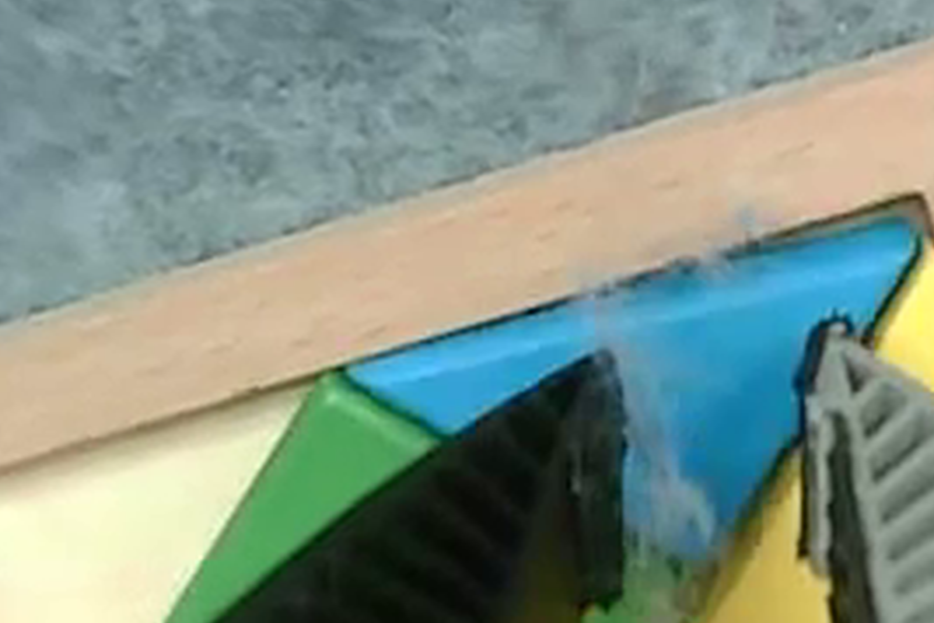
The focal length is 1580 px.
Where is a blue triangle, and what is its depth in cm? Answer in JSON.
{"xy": [711, 341], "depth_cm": 12.9}
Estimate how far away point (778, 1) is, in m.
0.131
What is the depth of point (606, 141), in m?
0.132
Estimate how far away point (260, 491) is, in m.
0.135
